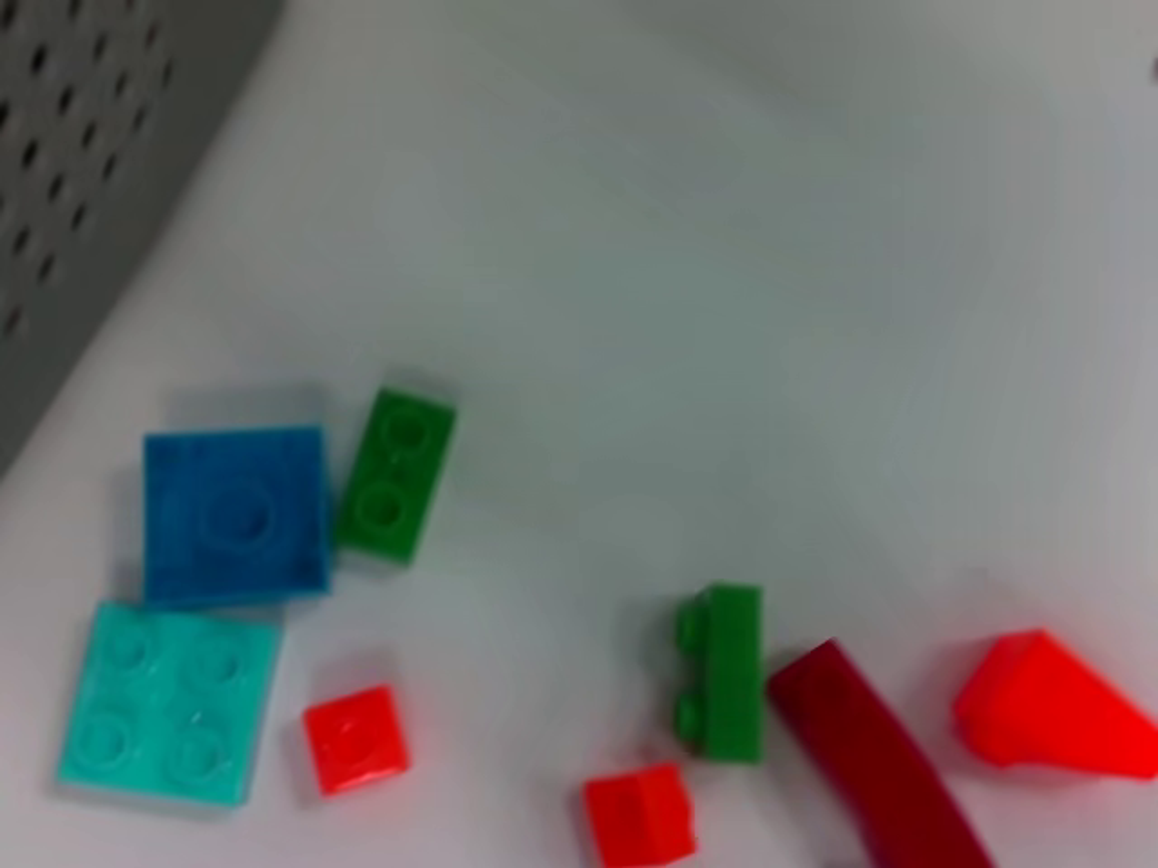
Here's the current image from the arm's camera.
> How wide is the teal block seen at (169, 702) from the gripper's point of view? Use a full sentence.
For the teal block seen at (169, 702), the width is 3 centimeters.
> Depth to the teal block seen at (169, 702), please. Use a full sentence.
From where the picture was taken, the teal block seen at (169, 702) is about 19 centimeters away.
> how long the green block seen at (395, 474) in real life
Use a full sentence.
Tip to tip, the green block seen at (395, 474) measures about 3 centimeters.
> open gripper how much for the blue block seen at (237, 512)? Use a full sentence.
Width-wise, the blue block seen at (237, 512) comes in at 3 centimeters.
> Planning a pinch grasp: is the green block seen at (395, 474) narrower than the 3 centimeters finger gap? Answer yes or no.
Yes.
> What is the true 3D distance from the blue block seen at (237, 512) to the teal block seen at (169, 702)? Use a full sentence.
distance from the blue block seen at (237, 512) to the teal block seen at (169, 702) is roughly 3 centimeters
